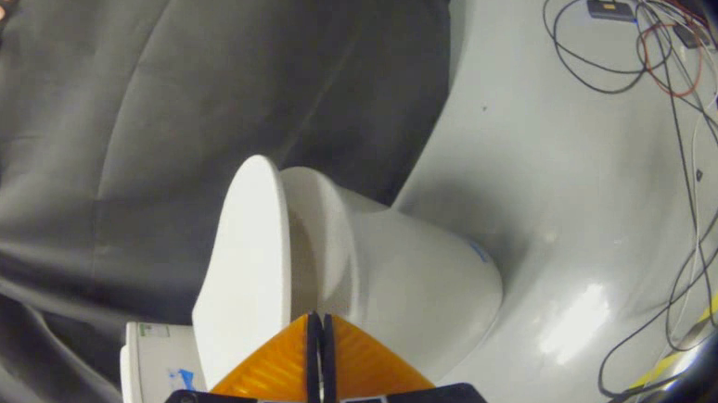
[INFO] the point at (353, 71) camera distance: 44.8 cm
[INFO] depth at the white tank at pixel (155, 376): 30.9 cm
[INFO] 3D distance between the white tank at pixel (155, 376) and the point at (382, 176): 58.2 cm
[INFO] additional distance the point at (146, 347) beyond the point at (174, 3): 6.9 cm
